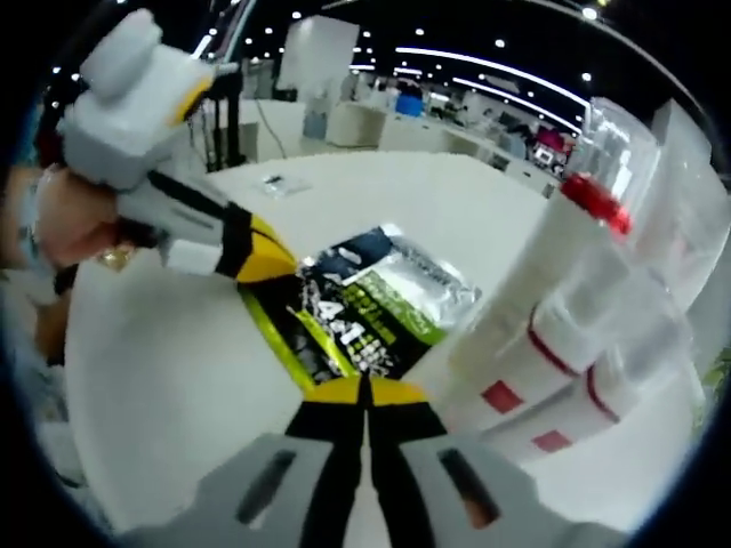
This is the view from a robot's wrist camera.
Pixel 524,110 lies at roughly 3353 millimeters from the camera.
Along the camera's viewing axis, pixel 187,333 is 122 millimeters out.
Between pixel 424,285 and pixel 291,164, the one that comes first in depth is pixel 424,285.
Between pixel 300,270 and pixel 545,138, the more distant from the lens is pixel 545,138.
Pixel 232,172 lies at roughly 312 millimeters from the camera.
